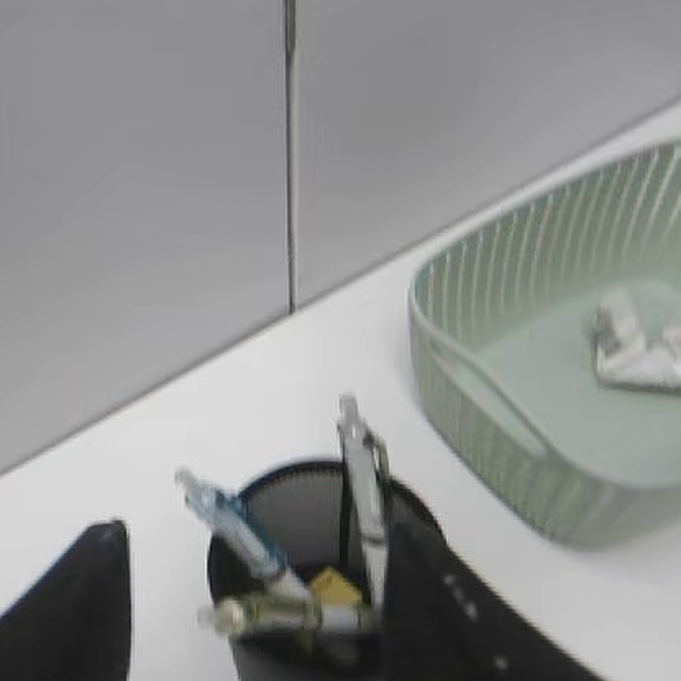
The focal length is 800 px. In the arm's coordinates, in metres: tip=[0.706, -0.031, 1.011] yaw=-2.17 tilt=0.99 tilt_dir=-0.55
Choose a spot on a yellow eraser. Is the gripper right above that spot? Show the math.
Yellow eraser: at (330, 586)
Going straight down, the gripper lands: below the picture
Gap right in the picture ≈ 0.021 m
Gap up in the picture ≈ 0.077 m
Picture right, in the arm's axes = (cos(yaw), sin(yaw)) = (cos(-2.17), sin(-2.17)) = (-0.564, -0.826)
Picture up, in the arm's axes = (-sin(yaw), cos(yaw)) = (0.826, -0.564)
Move = gap right × picture right + gap up × picture up = 0.021 × (-0.564, -0.826) + 0.077 × (0.826, -0.564) = (0.052, -0.061) m
New position = tip + move = (0.706, -0.031) + (0.052, -0.061) = (0.758, -0.092) m
Length of the move = √(0.052² + (-0.061)²) = 0.080 m
Lined up (within 0.02 m)? 0.080 ≥ 0.02, so no
